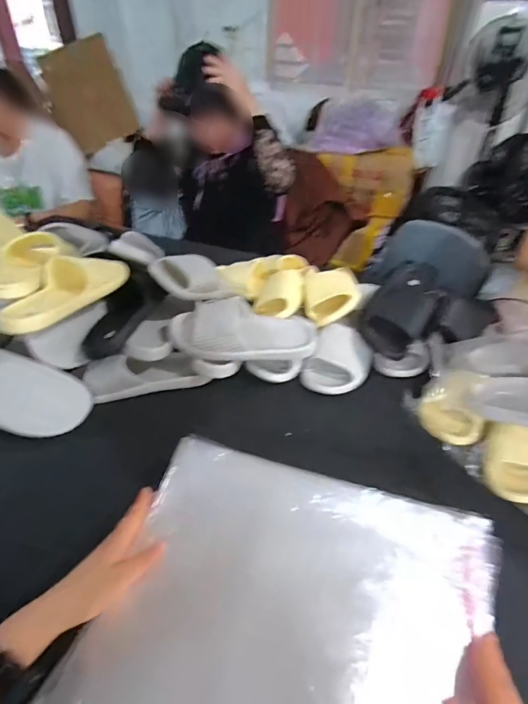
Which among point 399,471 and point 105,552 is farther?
point 399,471

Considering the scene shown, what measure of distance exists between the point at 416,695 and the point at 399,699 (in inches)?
0.69

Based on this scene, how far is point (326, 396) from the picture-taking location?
27.51 inches

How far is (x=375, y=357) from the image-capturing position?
0.768 meters

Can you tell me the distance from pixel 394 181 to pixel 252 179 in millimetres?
1265

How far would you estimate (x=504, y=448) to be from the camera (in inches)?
22.38

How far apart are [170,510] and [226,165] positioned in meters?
1.105

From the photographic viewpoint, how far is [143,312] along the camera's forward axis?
681mm

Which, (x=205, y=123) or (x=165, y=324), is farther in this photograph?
(x=205, y=123)

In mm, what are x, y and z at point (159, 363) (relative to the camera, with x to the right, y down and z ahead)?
(-184, 21, 675)

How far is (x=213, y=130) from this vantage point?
1138 mm

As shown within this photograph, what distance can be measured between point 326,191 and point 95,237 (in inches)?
35.93

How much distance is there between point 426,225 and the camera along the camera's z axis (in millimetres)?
1321

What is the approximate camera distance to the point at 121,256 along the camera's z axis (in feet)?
2.279

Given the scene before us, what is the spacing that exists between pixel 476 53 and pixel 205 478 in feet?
9.113

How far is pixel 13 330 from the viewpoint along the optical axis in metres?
0.544

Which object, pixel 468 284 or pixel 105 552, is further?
pixel 468 284

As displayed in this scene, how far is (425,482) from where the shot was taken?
60.3cm

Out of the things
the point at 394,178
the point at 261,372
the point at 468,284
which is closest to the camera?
the point at 261,372

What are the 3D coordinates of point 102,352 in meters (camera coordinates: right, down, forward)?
(-0.276, 0.001, 0.651)

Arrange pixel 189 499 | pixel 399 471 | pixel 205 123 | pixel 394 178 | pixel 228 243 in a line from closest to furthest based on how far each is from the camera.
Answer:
pixel 189 499
pixel 399 471
pixel 205 123
pixel 228 243
pixel 394 178

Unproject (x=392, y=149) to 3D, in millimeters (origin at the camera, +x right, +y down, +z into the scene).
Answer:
(724, -1135, 2145)

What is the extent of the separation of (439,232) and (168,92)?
3.079 ft
